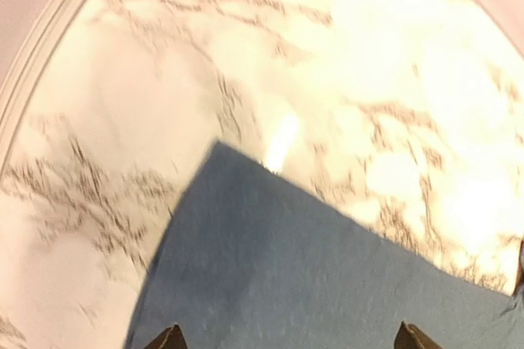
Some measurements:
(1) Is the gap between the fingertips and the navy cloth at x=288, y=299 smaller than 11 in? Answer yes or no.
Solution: Yes
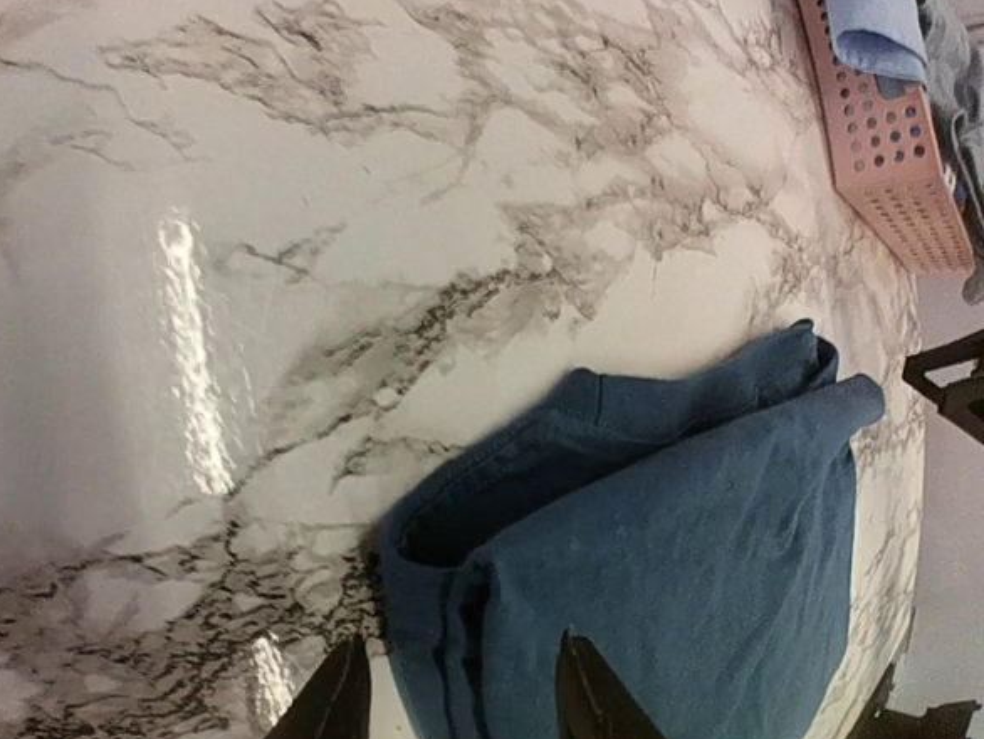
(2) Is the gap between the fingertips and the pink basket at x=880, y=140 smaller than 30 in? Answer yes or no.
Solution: Yes
